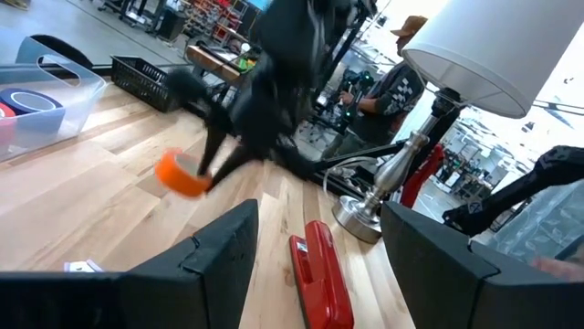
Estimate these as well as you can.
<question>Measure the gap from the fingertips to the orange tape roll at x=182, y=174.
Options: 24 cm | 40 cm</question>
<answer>24 cm</answer>
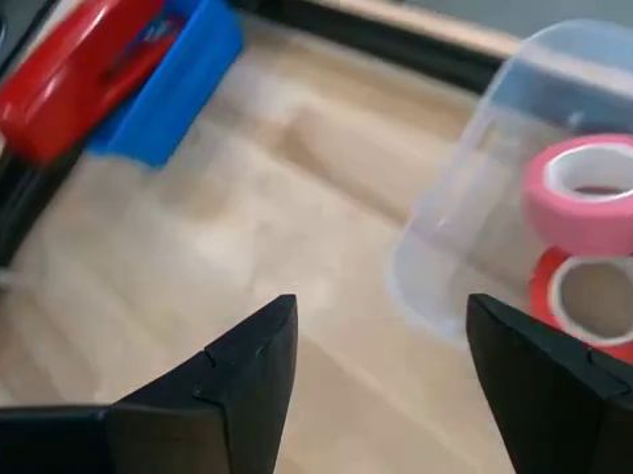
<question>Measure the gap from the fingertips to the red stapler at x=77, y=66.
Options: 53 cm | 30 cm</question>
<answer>30 cm</answer>
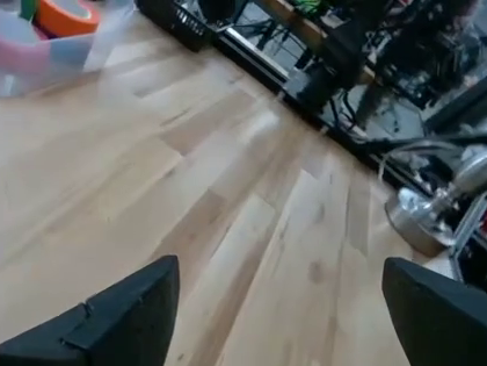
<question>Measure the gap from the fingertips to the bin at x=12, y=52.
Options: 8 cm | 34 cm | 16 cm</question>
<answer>34 cm</answer>
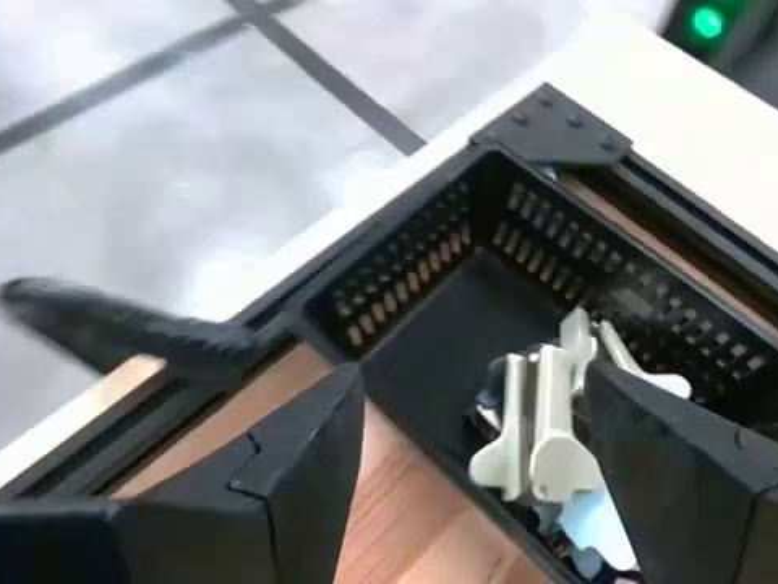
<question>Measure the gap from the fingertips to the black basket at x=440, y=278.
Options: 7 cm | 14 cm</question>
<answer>14 cm</answer>
